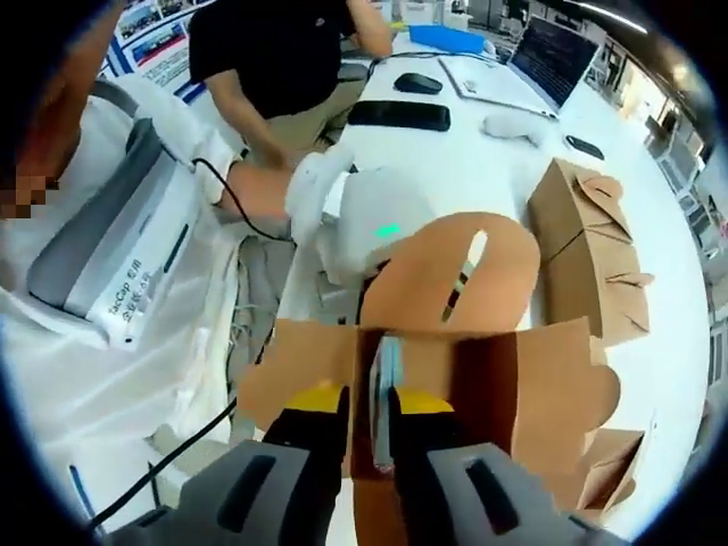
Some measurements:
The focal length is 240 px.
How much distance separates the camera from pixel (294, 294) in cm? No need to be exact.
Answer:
24 cm
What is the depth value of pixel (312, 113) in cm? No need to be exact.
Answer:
62 cm
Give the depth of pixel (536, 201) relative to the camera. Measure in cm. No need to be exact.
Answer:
23 cm
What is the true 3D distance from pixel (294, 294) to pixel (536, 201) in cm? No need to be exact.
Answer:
30 cm
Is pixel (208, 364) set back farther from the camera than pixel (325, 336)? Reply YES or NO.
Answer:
YES
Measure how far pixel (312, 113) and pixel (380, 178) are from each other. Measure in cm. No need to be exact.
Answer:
71 cm
